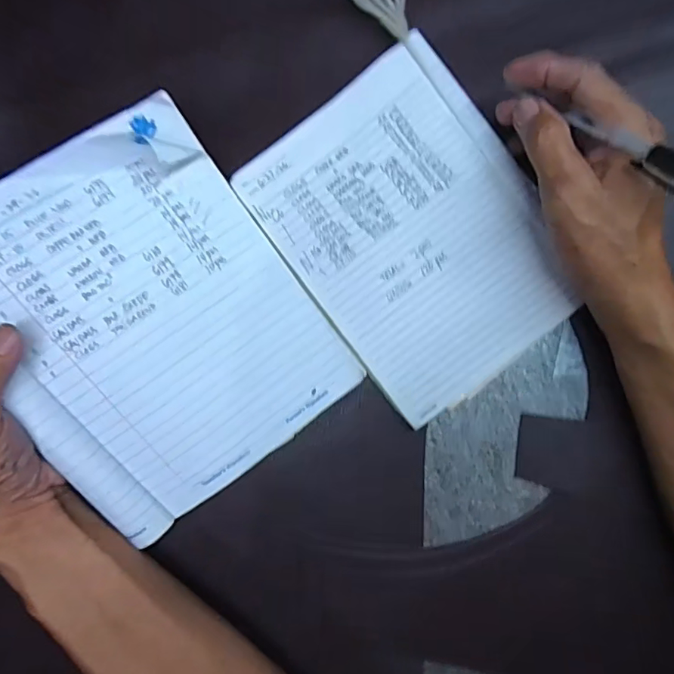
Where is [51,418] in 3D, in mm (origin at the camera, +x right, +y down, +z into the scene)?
(-161, 47, 296)

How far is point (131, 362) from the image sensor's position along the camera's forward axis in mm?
304

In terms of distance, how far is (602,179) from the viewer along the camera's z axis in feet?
0.81

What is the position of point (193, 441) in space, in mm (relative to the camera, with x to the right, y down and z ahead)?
(-89, 66, 319)

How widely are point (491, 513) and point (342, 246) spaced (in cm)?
20.1

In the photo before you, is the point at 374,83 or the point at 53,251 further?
the point at 374,83

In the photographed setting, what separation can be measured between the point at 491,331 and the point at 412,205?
0.10m

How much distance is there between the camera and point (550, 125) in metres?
0.26

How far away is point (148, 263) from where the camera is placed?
302 millimetres

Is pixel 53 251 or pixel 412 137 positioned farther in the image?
pixel 412 137

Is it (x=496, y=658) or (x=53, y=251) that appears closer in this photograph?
(x=53, y=251)

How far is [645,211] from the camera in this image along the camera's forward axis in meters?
0.24

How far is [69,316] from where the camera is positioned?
292mm

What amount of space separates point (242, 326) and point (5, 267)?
0.13 meters

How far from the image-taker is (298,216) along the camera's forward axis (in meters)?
0.33

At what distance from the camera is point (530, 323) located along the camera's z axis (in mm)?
314

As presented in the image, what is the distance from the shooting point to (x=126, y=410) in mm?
305

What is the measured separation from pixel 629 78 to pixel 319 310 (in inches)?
9.90

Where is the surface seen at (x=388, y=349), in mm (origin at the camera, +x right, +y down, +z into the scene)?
(34, 8, 324)

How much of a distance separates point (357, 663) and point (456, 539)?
4.20 inches

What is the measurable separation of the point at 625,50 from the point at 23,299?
39.4 cm
